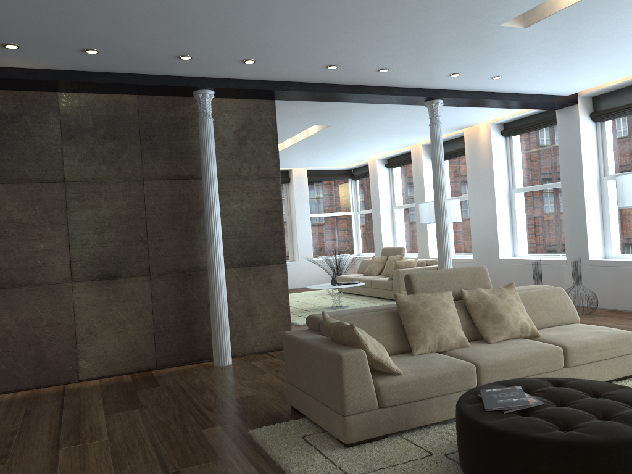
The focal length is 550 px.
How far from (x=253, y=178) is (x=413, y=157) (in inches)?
238

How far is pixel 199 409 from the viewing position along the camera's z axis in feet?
14.1

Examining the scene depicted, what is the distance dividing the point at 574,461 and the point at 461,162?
29.2 ft

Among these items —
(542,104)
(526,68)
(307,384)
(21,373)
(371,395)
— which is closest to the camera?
(371,395)

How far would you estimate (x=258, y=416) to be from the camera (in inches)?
159

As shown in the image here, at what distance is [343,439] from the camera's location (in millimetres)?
3259

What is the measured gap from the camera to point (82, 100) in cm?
554

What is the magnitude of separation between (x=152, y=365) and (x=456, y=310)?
3292 millimetres

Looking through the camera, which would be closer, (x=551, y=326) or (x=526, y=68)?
(x=551, y=326)

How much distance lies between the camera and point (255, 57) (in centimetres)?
510

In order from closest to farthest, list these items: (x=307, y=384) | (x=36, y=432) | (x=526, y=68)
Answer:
(x=307, y=384)
(x=36, y=432)
(x=526, y=68)

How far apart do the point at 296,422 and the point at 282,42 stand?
3145 millimetres

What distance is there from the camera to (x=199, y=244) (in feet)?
19.6

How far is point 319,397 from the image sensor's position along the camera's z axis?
3.55 metres

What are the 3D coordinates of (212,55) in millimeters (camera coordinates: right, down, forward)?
(-942, -1650, 4986)

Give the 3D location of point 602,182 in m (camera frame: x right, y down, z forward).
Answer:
(4.10, -0.78, 7.82)

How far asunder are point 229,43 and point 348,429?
3296mm

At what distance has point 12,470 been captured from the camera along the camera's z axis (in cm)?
333

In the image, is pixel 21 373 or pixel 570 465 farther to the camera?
pixel 21 373

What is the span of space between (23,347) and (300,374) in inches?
121

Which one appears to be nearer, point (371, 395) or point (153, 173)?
point (371, 395)

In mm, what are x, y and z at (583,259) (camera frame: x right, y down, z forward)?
(3823, 322, 7821)

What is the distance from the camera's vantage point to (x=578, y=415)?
258cm
